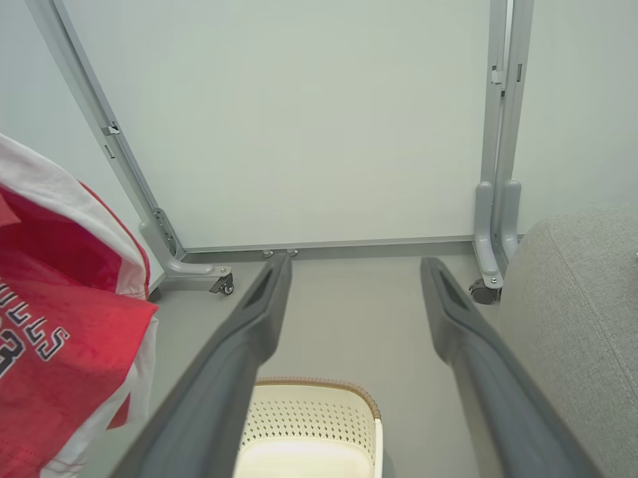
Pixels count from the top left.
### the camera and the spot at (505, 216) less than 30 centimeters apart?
No

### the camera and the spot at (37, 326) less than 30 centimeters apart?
Yes

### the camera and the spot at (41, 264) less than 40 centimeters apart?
Yes

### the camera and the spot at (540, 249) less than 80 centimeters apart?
Yes

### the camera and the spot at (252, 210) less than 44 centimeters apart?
No

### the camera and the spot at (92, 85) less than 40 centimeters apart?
No

